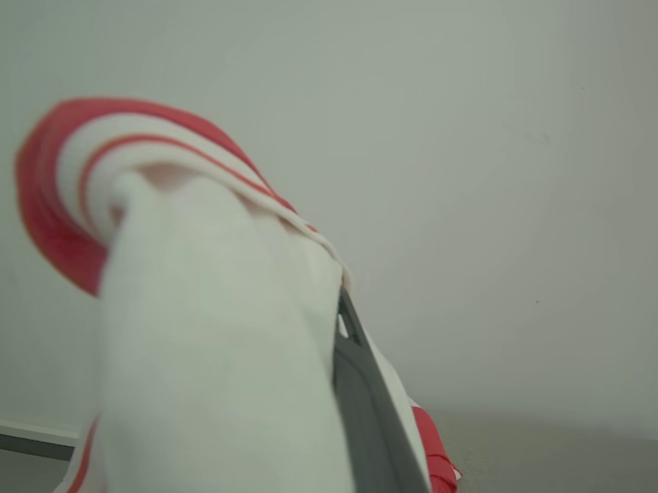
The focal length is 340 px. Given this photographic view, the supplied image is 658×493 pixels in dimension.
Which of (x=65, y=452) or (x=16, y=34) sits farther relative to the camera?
(x=65, y=452)

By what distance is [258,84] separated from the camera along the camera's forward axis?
54.1 cm

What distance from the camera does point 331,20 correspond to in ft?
1.757

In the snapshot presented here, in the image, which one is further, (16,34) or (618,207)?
(618,207)

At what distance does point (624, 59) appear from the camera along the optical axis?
1.919 feet

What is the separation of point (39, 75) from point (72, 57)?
0.059 metres

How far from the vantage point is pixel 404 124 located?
575 millimetres

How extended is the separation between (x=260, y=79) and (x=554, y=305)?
2.248ft

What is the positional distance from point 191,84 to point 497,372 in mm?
779

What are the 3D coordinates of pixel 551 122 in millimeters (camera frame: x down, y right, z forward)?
(-216, 386, 594)

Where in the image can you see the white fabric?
(210, 342)

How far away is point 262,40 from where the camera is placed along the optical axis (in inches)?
20.88

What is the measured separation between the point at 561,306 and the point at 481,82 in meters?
0.455

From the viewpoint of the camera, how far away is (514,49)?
22.33 inches

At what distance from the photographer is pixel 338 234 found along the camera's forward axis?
595 millimetres

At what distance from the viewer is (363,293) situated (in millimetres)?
620

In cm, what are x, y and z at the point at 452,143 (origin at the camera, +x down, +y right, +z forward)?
(-17.6, 21.0, 58.8)

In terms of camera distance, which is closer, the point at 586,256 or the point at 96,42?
the point at 96,42
